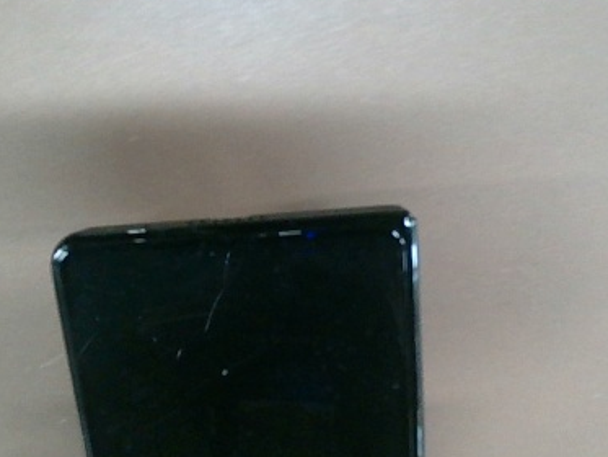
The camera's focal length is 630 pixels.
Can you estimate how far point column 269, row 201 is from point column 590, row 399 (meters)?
Straight-line distance, point column 590, row 399 to point column 269, row 201: 0.127 m.
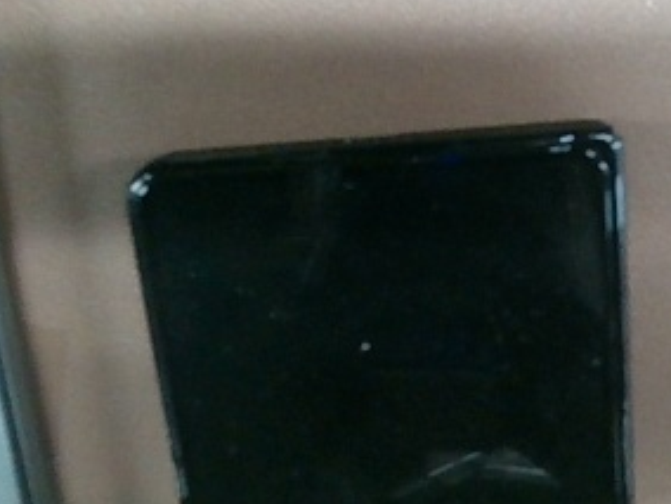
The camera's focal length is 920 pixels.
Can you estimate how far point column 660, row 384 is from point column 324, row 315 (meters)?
Straight-line distance, point column 324, row 315 to point column 660, row 384: 0.057 m.
